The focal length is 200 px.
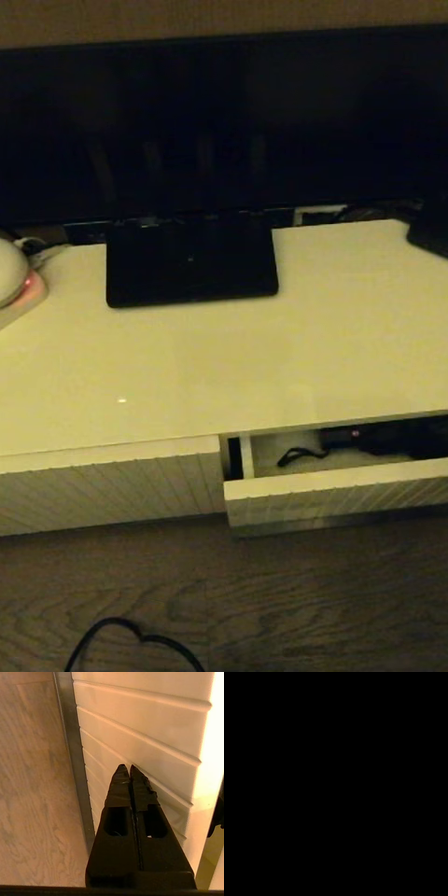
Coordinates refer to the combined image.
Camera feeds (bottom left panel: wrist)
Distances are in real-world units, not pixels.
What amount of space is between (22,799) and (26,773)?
0.070 metres

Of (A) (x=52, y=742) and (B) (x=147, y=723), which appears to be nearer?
(B) (x=147, y=723)

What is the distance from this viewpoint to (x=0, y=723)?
39.4 centimetres

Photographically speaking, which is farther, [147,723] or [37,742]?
[37,742]

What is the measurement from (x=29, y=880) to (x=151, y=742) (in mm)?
638

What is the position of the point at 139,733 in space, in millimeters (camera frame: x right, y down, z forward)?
(25, -46, 182)

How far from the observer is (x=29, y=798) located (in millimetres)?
498

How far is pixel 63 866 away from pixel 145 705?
0.634 meters

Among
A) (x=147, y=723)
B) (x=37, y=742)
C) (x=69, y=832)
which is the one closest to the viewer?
(x=147, y=723)

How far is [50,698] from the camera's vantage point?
411 mm

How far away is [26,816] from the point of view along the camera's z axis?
51.8 cm

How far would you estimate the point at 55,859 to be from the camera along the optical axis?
0.636 metres

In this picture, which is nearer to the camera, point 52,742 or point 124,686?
point 124,686

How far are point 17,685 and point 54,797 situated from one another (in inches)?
10.68

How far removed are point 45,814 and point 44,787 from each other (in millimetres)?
83

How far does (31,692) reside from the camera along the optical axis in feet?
1.282

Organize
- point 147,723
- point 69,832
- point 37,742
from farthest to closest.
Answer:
point 69,832
point 37,742
point 147,723

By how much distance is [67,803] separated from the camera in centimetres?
55.8

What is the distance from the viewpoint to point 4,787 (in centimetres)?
45.8

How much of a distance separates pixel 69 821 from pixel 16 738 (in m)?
0.279

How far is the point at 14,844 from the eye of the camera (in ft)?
1.767

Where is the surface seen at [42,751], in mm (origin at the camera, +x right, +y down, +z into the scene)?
(-161, -75, 456)

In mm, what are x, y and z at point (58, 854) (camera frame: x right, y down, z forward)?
(-171, 225, 633)
